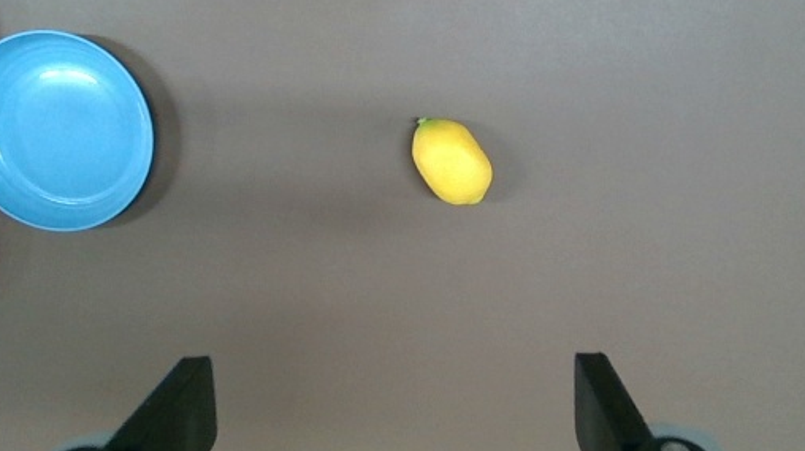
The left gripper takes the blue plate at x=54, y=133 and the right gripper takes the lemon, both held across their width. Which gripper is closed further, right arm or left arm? right arm
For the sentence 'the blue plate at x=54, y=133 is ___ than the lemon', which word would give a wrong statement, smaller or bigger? smaller
